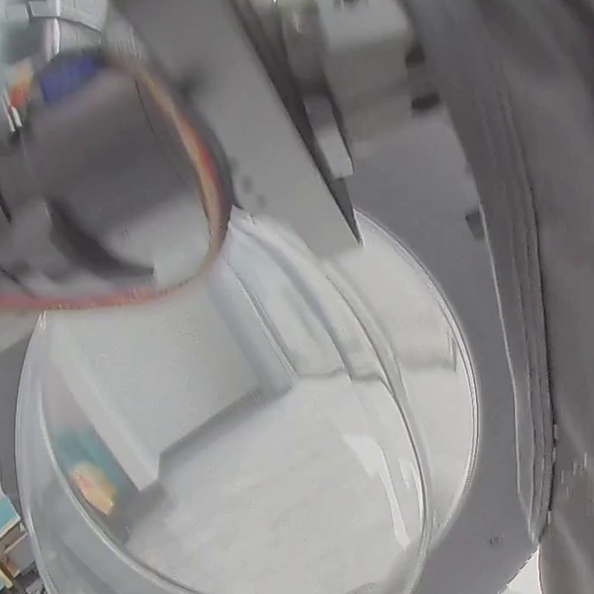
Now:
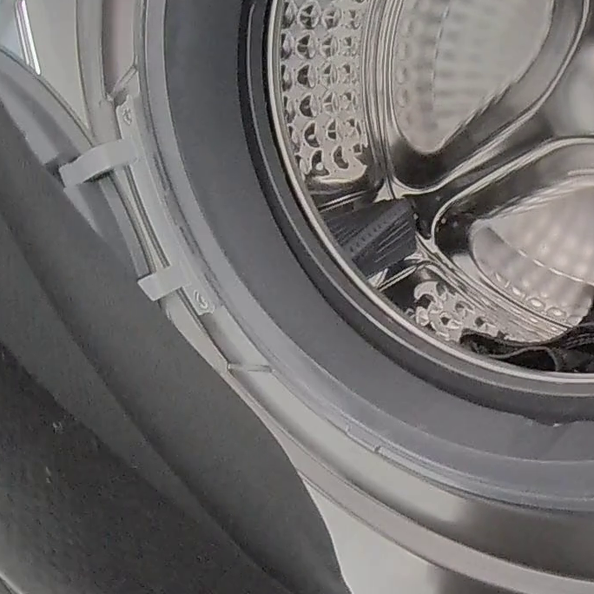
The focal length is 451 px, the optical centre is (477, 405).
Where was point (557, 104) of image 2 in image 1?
out of view
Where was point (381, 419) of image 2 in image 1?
out of view
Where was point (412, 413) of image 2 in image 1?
out of view
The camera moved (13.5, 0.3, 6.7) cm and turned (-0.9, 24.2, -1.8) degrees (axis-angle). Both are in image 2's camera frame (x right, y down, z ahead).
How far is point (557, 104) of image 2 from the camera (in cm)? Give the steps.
Match in image 1: out of view, so can't triangulate
Depth by eye ≈ 33.3 cm
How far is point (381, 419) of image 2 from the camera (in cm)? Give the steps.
Match in image 1: out of view, so can't triangulate
Depth by eye ≈ 21.8 cm
